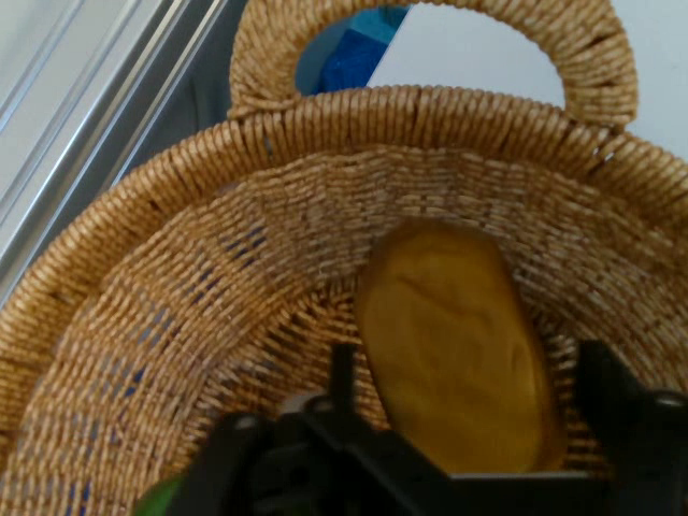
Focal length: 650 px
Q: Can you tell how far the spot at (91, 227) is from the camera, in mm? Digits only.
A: 199
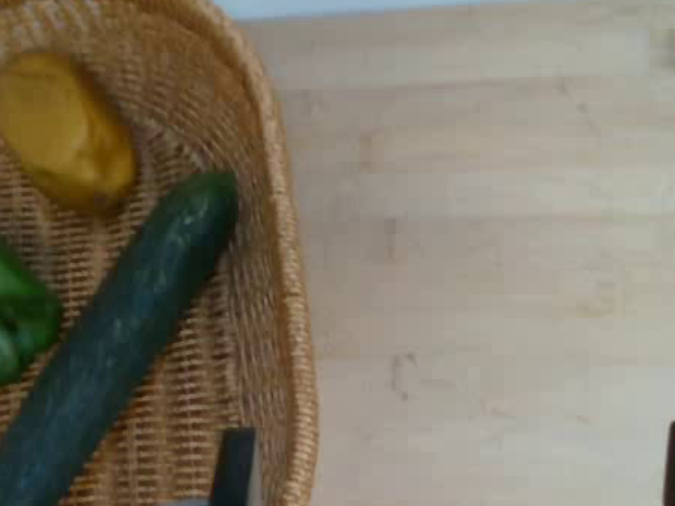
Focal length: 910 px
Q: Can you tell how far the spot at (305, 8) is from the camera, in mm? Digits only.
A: 520
